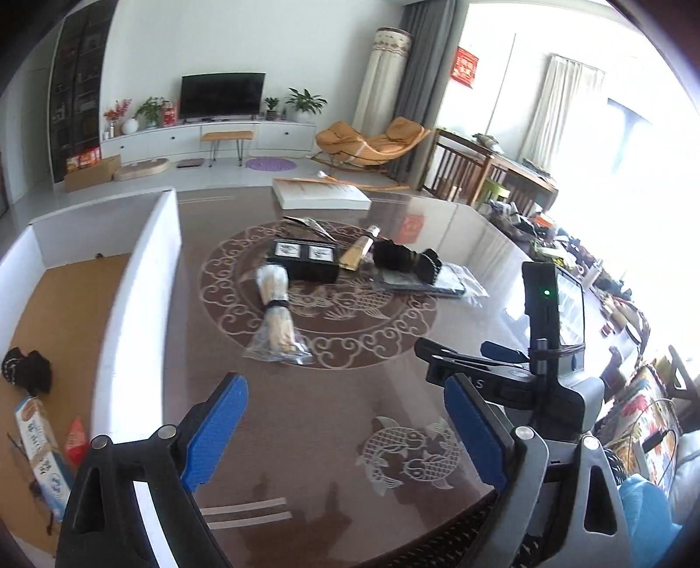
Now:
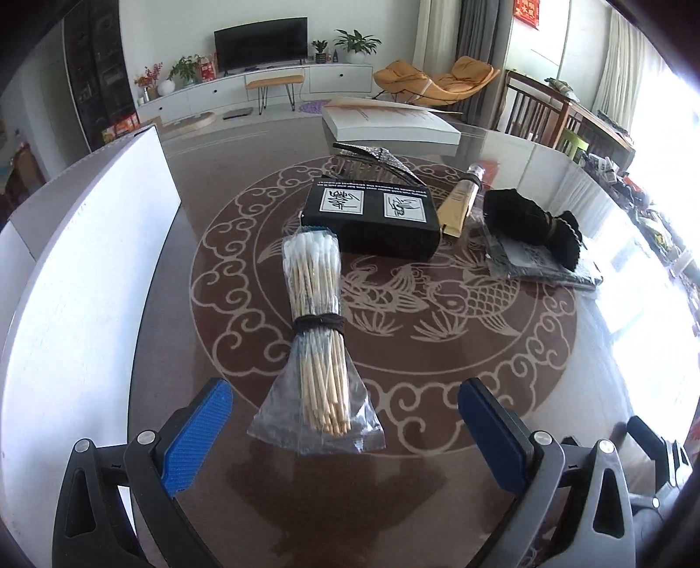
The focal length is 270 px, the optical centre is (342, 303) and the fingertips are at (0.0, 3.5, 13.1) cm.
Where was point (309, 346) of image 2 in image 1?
[274, 311]
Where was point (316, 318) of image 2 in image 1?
[277, 301]
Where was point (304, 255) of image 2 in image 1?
[270, 274]
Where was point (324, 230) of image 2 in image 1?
[278, 264]
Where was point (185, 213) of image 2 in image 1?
[186, 249]
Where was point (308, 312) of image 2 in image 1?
[272, 299]
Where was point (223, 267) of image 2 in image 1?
[219, 283]
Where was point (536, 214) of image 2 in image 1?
[403, 253]
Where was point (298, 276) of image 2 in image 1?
[266, 284]
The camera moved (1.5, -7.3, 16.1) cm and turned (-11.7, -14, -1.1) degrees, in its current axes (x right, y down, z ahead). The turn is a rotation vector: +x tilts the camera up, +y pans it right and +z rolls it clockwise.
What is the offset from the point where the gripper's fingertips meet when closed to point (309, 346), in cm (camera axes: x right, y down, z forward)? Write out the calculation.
Match in image 1: (274, 311)
Lens distortion: small
Corrected for the turn = (274, 311) rotated by (11.7, 14, 1.1) degrees = (341, 255)
Shift in y = 255 - 346 = -91 px
Pixels from centre = 255 - 303 = -48 px
Depth = (focal length * move down - pixels from centre * move ahead) / shift = (270 * (-7.3) - (-48) * 16.1) / (-91) = (-1971 - (-772.8)) / (-91) = -1198.2 / (-91) = 13.2 cm
Right of the camera = (x - centre x) * depth / focal length = (309 - 342) * 13.2 / 270 = -1.6 cm
Down from the camera = (y - centre y) * depth / focal length = (346 - 303) * 13.2 / 270 = 2.1 cm
Offset = (right, down, depth) - fingertips = (-1.6, 2.1, 13.2) - (0.0, 3.5, 13.1) = (-1.6, -1.4, 0.1) cm
Between the fingers? maybe
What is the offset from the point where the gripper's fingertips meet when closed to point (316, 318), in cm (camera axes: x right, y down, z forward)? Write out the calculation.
Match in image 1: (277, 301)
Lens distortion: small
Corrected for the turn = (277, 301) rotated by (11.7, 14, 1.1) degrees = (344, 245)
Shift in y = 245 - 318 = -73 px
Pixels from centre = 245 - 303 = -58 px
Depth = (focal length * move down - pixels from centre * move ahead) / shift = (270 * (-7.3) - (-58) * 16.1) / (-73) = (-1971 - (-933.8)) / (-73) = -1037.2 / (-73) = 14.2 cm
Right of the camera = (x - centre x) * depth / focal length = (316 - 342) * 14.2 / 270 = -1.4 cm
Down from the camera = (y - centre y) * depth / focal length = (318 - 303) * 14.2 / 270 = 0.8 cm
Offset = (right, down, depth) - fingertips = (-1.4, 0.8, 14.2) - (0.0, 3.5, 13.1) = (-1.4, -2.7, 1.1) cm
Between the fingers? no
